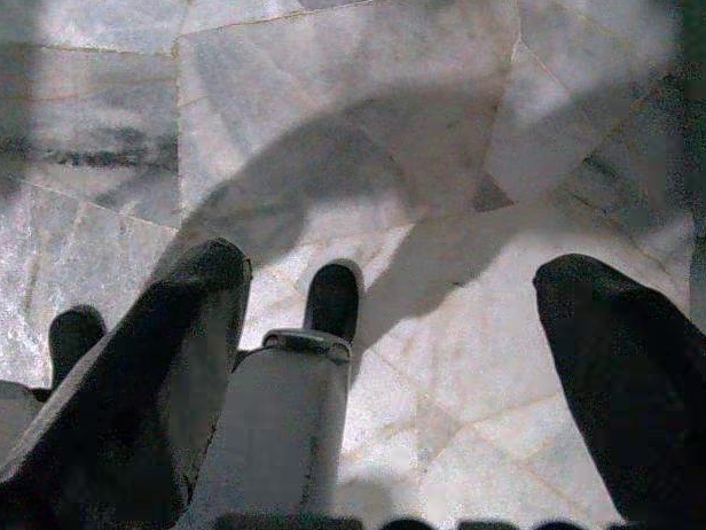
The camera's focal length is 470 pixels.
what is distance between pixel (542,218) and pixel (138,259)
(Unit: millimetres) No need to be exact. Tell me briefly.
Answer:
Pixel (138,259) lies at a distance from pixel (542,218) of about 564 mm.
What is the depth value of pixel (305,127)? (Unit: millimetres) No need to be exact. Tell me briefly.
Answer:
Measured from the camera, pixel (305,127) is 634 mm away.
Guess how far pixel (464,473) is from the lens. (Unit: millimetres) No need to be exact. Tell me briefly.
Answer:
The camera is separated from pixel (464,473) by 645 mm.
How much extra depth does pixel (633,86) have over pixel (205,259)? (Unit: millimetres) No need to be exact. Tell me briefly.
Answer:
The additional distance from the camera to pixel (633,86), beyond pixel (205,259), is 556 mm.
What's the depth of pixel (404,75) in this frame? (Unit: millimetres) No need to be exact. Tell me briefly.
Answer:
Pixel (404,75) sits 635 mm from the camera.
What distance is pixel (542,218) from the camera at? (Unit: millimetres) No need to be exact. Tell me briefly.
Answer:
In camera coordinates, pixel (542,218) has a depth of 647 mm.
